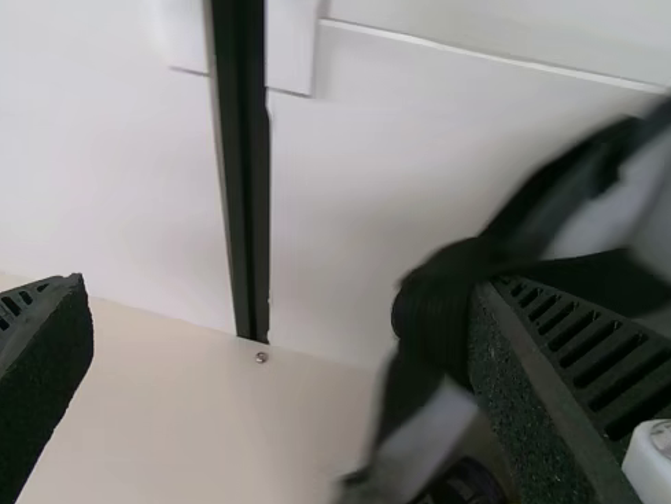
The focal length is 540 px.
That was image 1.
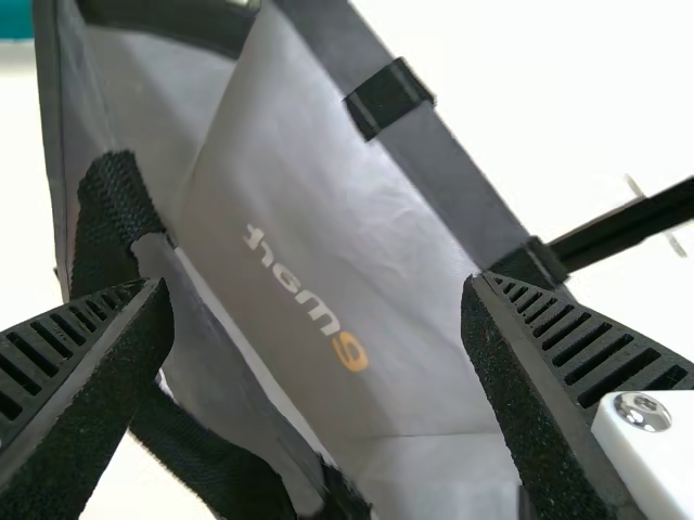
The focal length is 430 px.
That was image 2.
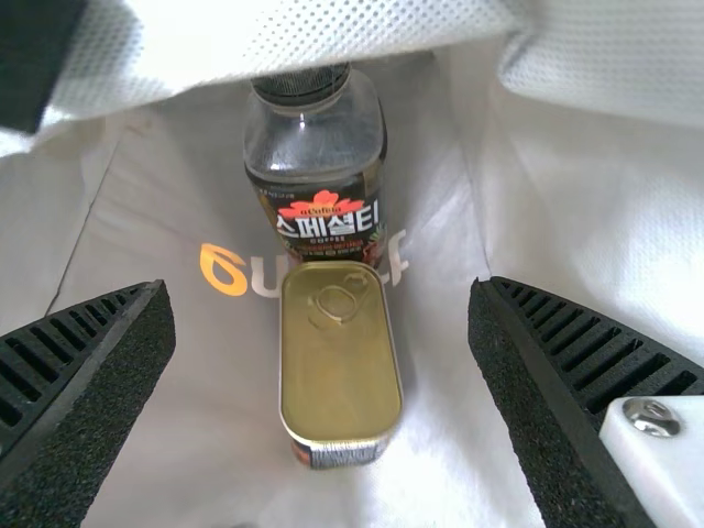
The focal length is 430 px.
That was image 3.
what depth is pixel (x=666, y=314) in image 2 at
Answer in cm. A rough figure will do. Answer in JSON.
{"result_cm": 44}
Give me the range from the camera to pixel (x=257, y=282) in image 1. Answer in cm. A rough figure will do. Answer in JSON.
{"result_cm": 54}
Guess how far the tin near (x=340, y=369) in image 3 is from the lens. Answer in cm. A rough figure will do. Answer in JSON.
{"result_cm": 21}
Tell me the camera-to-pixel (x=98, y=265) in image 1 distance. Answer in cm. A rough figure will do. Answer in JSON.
{"result_cm": 59}
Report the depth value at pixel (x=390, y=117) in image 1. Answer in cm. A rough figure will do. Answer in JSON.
{"result_cm": 36}
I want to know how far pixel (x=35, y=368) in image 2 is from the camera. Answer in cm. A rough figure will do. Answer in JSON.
{"result_cm": 7}
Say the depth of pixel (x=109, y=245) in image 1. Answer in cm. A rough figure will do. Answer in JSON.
{"result_cm": 55}
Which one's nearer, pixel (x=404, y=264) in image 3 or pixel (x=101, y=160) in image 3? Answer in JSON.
{"result": "pixel (x=404, y=264) in image 3"}
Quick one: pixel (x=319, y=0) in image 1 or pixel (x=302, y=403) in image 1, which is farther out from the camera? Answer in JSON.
{"result": "pixel (x=302, y=403) in image 1"}
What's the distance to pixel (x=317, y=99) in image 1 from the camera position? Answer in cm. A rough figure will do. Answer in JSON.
{"result_cm": 36}
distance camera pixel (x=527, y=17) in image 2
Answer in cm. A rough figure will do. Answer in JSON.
{"result_cm": 44}
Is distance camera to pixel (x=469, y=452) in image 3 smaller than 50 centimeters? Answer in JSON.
{"result": true}
